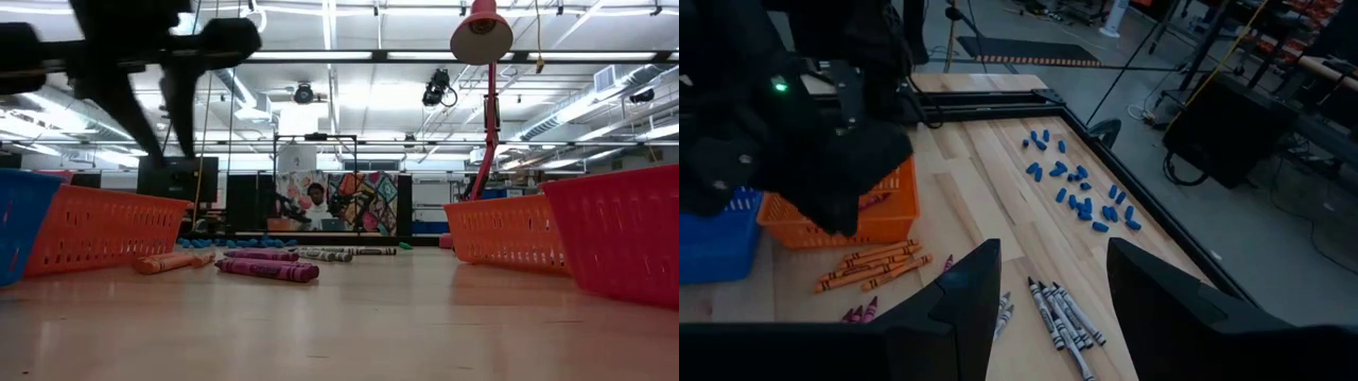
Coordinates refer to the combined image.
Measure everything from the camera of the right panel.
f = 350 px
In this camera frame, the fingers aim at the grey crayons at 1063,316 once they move down.
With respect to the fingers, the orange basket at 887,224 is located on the left.
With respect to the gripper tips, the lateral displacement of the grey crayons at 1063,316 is 1.4 inches right.
